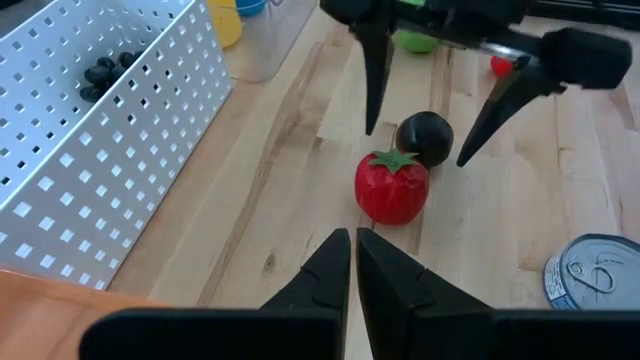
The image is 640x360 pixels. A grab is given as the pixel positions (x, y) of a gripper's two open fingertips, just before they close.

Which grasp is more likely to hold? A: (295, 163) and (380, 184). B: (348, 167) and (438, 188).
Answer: B

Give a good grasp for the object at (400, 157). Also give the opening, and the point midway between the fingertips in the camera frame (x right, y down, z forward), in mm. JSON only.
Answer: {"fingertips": [[343, 177], [438, 204]], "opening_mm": 87, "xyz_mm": [61, 7, 295]}

